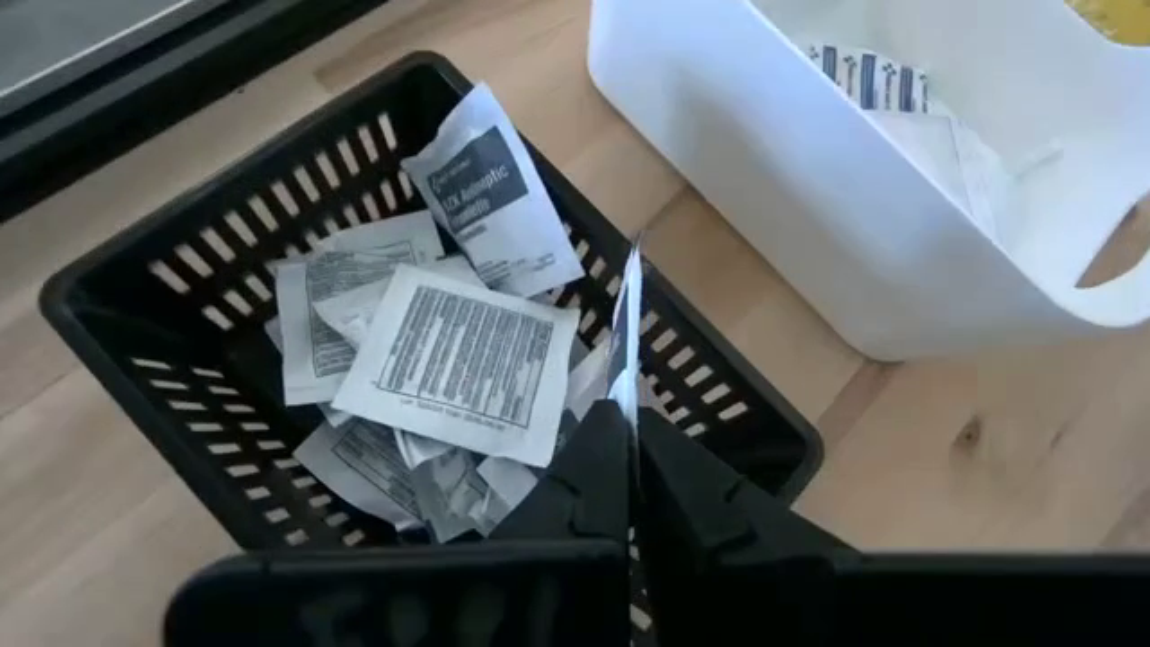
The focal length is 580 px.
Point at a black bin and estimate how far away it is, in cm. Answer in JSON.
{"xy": [157, 306], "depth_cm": 14.6}
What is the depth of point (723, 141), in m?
0.191
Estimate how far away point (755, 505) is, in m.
0.069
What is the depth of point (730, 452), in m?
0.167
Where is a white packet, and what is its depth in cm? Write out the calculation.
Pixel: (473, 171)
Opposite edges: (443, 123), (548, 288)
Span in the image = √((548 - 443)² + (288 - 123)²) = 196 px
True span ≈ 5.5 cm
Depth = focal length · true span / span in the image = 580 · 5.5 / 196 = 16.3 cm
